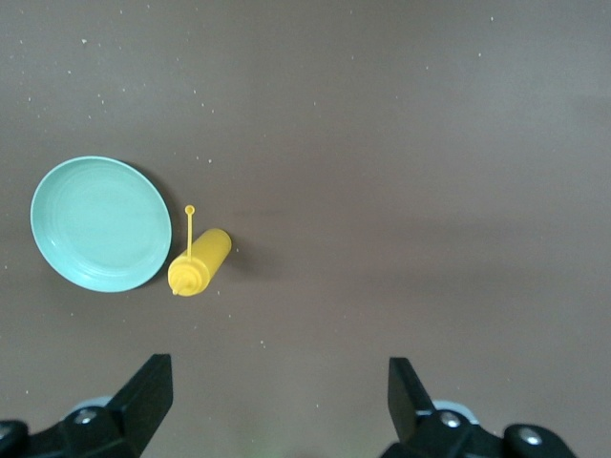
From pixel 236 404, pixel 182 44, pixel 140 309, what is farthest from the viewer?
pixel 236 404

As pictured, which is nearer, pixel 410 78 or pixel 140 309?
pixel 410 78

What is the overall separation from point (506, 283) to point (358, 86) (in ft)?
1.24

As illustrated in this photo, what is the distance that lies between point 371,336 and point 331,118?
0.34 m

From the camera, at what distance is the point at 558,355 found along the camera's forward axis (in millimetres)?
605

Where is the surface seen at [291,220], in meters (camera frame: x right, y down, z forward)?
(-0.024, -0.015, 0.546)

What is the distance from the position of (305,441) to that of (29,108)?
674 millimetres

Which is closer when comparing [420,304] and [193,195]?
[193,195]

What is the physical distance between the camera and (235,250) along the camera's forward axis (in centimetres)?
55.6

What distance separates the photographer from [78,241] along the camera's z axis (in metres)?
0.55

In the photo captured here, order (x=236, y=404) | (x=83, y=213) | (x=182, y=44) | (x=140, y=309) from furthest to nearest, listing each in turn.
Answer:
(x=236, y=404)
(x=140, y=309)
(x=83, y=213)
(x=182, y=44)

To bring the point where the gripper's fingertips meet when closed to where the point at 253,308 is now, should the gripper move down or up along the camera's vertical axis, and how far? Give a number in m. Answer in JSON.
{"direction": "down", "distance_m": 0.063}

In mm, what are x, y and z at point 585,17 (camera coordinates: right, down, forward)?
(369, -283, 488)

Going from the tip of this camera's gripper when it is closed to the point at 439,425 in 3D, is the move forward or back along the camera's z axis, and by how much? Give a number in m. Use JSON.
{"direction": "back", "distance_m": 0.062}

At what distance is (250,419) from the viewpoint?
62.9cm

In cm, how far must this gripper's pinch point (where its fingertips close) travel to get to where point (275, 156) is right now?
39.8

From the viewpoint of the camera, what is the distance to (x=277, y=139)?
51.9 centimetres

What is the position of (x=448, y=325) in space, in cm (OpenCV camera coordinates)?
(22.5, 15.3, 59.0)

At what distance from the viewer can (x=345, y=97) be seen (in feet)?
1.67

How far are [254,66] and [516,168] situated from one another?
0.40 metres

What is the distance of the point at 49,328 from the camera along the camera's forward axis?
23.10 inches

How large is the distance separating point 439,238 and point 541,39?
11.80 inches

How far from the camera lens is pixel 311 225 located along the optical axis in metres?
0.55

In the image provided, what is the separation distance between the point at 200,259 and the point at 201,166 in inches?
6.47

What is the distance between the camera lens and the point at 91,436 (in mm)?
97

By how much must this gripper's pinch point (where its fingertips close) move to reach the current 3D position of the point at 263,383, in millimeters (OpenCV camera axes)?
(-62, 194, 449)

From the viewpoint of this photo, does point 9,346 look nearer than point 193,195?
No
